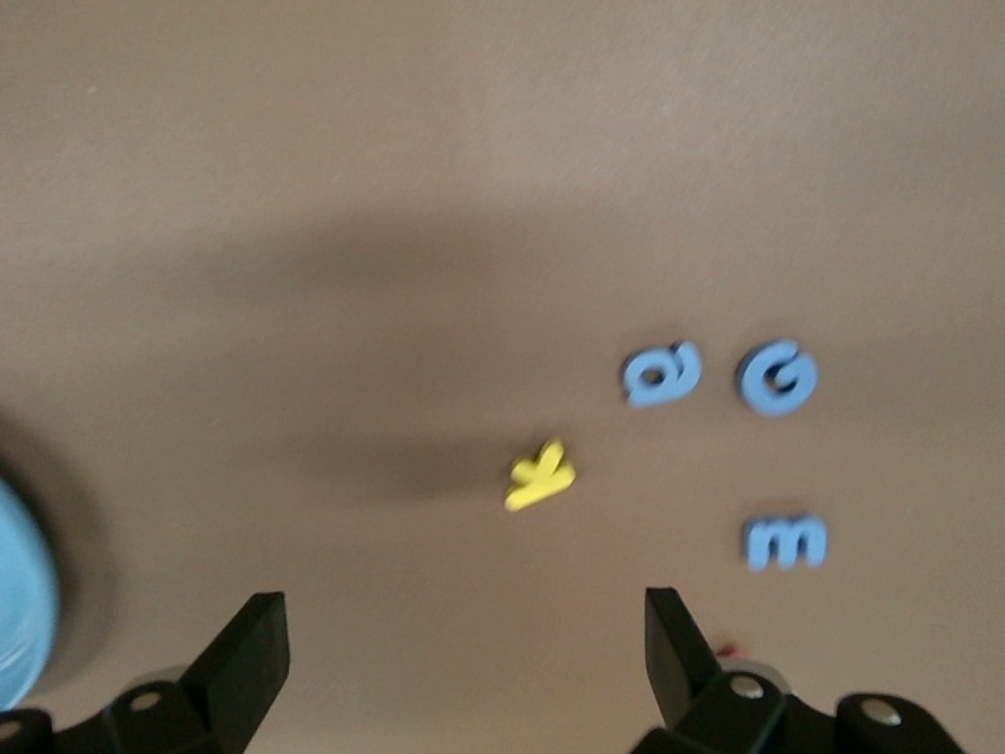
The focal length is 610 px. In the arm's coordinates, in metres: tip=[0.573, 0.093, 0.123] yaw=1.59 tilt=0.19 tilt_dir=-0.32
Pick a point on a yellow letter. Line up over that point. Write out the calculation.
Yellow letter: pixel (542, 476)
Going straight down, the gripper lands at: (496, 427)
Error right in the image ≈ 0.021 m
Error up in the image ≈ -0.022 m
Image right, in the arm's axes = (cos(yaw), sin(yaw)) = (cos(1.59), sin(1.59)) = (-0.019, 1.000)
Image up, in the arm's axes = (-sin(yaw), cos(yaw)) = (-1.000, -0.019)
Move = error right × image right + error up × image up = 0.021 × (-0.019, 1.000) + (-0.022) × (-1.000, -0.019) = (0.022, 0.021) m
Target = tip + move = (0.573, 0.093) + (0.022, 0.021) = (0.595, 0.114) m
Length of the move = √(0.022² + 0.021²) = 0.030 m
Lined up before moving (within 0.02 m)? 0.030 ≥ 0.02, so no
